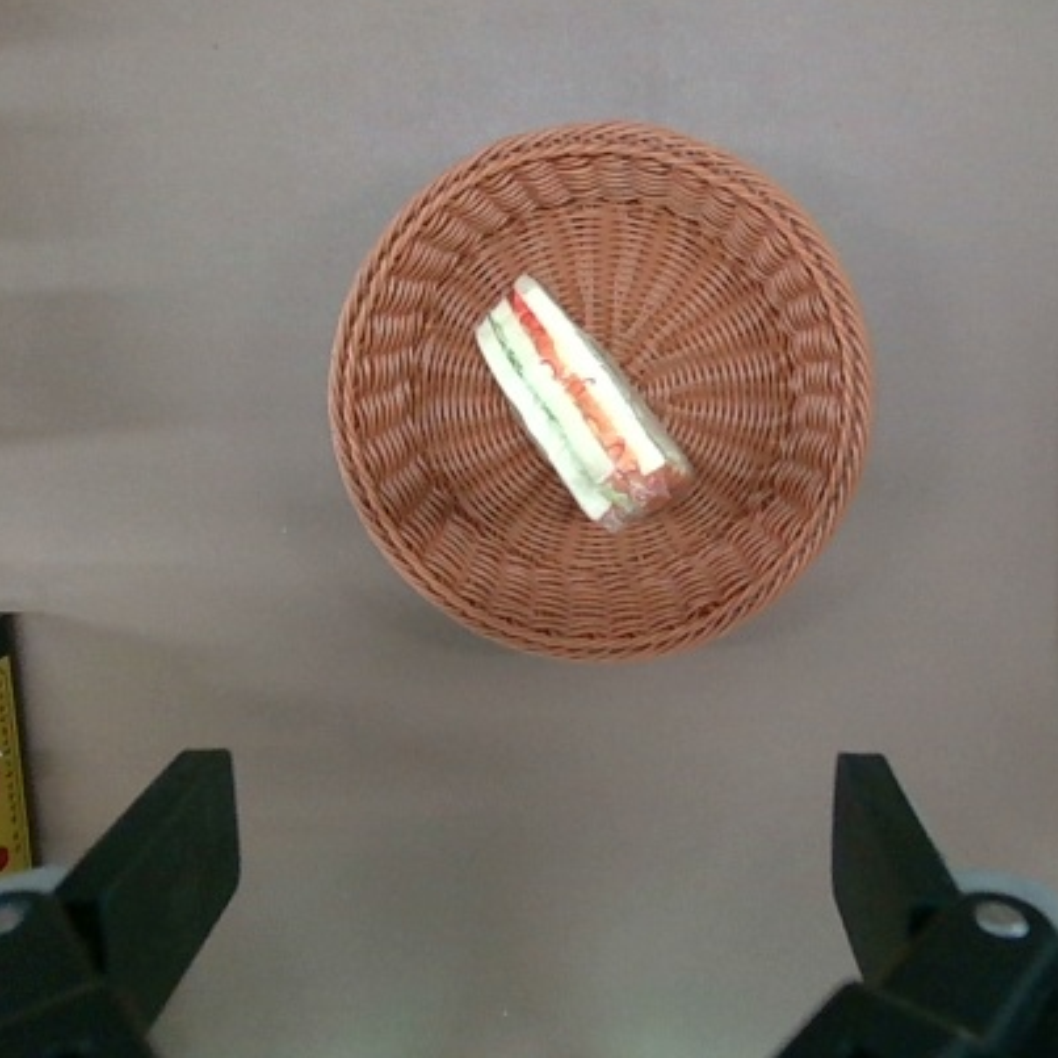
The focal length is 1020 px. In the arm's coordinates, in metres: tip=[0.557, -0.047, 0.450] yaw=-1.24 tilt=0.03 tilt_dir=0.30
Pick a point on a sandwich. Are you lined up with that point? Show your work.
Sandwich: pixel (584, 400)
Going straight down, the gripper lands at: (589, 454)
Offset right in the picture ≈ -0.002 m
Offset up in the picture ≈ 0.025 m
Picture right, in the arm's axes = (cos(yaw), sin(yaw)) = (cos(-1.24), sin(-1.24)) = (0.325, -0.946)
Picture up, in the arm's axes = (-sin(yaw), cos(yaw)) = (0.946, 0.325)
Move = offset right · picture right + offset up · picture up = -0.002 · (0.325, -0.946) + 0.025 · (0.946, 0.325) = (0.023, 0.010) m
Target = tip + move = (0.557, -0.047) + (0.023, 0.010) = (0.580, -0.037) m
Distance to move = √(0.023² + 0.010²) = 0.025 m
Lined up (within 0.02 m)? 0.025 ≥ 0.02, so no
